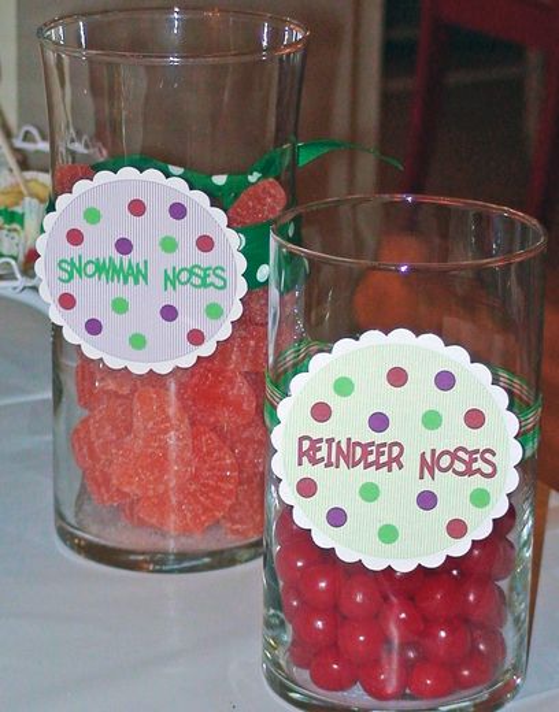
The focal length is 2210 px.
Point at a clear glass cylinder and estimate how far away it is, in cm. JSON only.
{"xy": [215, 148], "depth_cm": 77.8}
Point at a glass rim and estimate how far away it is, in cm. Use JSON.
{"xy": [413, 201], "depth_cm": 73.3}
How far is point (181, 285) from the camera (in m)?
0.77
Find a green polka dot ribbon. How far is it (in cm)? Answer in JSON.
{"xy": [236, 188], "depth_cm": 77.7}
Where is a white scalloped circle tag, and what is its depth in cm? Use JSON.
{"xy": [395, 449], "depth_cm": 67.2}
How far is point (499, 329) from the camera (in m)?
0.68
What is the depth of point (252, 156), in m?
0.78
